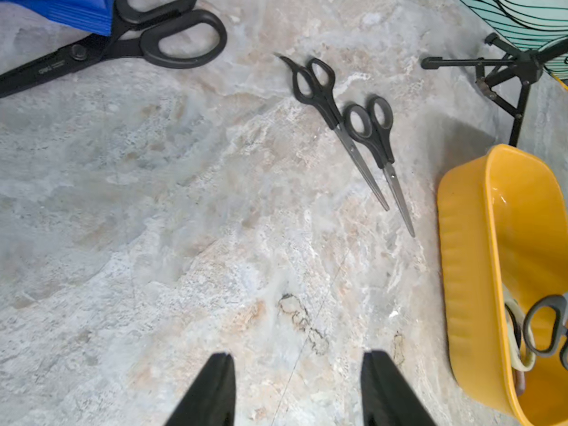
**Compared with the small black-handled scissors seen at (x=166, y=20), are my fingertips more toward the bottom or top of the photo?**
The fingertips are nearer the bottom of the photo than the small black-handled scissors seen at (x=166, y=20).

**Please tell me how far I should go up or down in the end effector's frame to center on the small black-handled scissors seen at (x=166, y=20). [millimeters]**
It's 83mm up in the gripper's frame.

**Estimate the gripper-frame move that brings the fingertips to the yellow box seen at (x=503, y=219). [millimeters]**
Move 263mm to the right, 134mm down and 287mm forward.

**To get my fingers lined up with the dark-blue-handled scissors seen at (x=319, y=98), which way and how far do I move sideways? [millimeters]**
Roughly 19mm to the right.

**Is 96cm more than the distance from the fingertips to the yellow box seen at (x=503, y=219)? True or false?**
True

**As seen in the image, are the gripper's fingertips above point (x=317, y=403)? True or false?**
True.

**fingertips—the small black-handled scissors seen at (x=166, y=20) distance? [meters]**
0.229m in a straight line.

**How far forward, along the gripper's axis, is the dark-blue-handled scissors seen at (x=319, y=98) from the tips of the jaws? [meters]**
Roughly 0.229m ahead of the tips.

